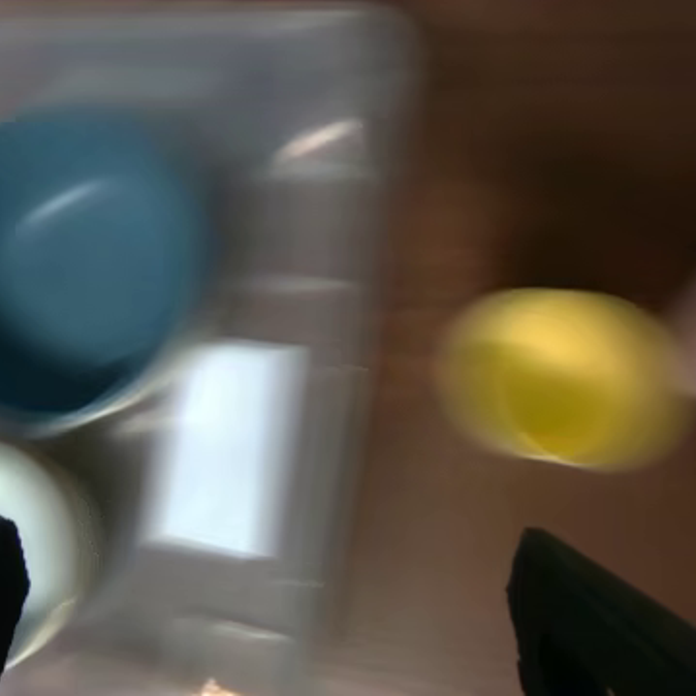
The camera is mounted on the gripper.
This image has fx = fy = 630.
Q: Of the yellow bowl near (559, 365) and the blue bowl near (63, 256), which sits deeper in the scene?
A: the blue bowl
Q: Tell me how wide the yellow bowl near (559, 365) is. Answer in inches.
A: 3 in
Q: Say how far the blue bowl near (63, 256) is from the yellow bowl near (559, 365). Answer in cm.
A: 28 cm
